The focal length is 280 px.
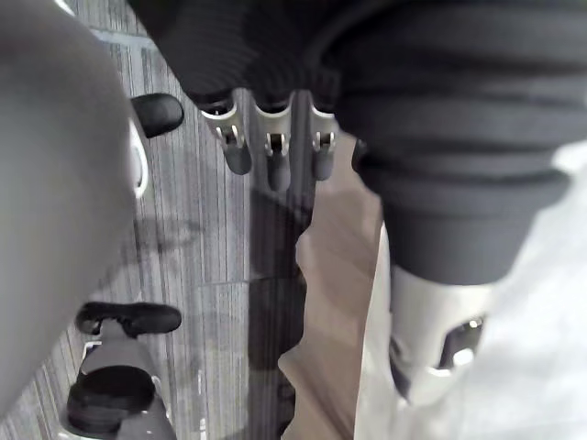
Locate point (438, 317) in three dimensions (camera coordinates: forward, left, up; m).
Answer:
(0.072, -0.036, -0.023)

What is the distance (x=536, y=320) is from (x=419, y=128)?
172 millimetres

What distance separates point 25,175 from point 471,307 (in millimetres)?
124

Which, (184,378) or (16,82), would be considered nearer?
(16,82)

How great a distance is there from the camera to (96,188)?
9.8 centimetres

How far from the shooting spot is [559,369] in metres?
0.158

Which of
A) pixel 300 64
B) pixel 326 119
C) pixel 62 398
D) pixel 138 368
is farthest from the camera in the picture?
pixel 62 398

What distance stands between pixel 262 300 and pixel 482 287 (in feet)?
2.341

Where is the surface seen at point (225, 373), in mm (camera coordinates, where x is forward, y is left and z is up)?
(750, 204, -388)

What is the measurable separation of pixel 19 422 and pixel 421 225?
0.919 meters

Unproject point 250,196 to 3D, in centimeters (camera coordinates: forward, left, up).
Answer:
(66.5, 12.1, 7.9)

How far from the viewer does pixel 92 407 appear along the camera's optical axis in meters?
0.293

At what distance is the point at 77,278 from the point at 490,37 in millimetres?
129

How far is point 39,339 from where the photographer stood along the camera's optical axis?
3.50 inches

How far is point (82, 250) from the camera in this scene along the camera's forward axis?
9.6 centimetres

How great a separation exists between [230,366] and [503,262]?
0.812 m

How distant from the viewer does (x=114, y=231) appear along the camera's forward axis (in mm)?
112

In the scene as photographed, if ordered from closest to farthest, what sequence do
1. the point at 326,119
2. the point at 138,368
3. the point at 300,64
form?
the point at 300,64 < the point at 326,119 < the point at 138,368

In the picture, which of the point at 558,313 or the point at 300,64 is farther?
the point at 558,313

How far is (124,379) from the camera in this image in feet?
1.050

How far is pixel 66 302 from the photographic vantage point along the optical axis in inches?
3.78

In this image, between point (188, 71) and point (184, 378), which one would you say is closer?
point (188, 71)

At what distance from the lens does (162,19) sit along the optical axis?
66 mm
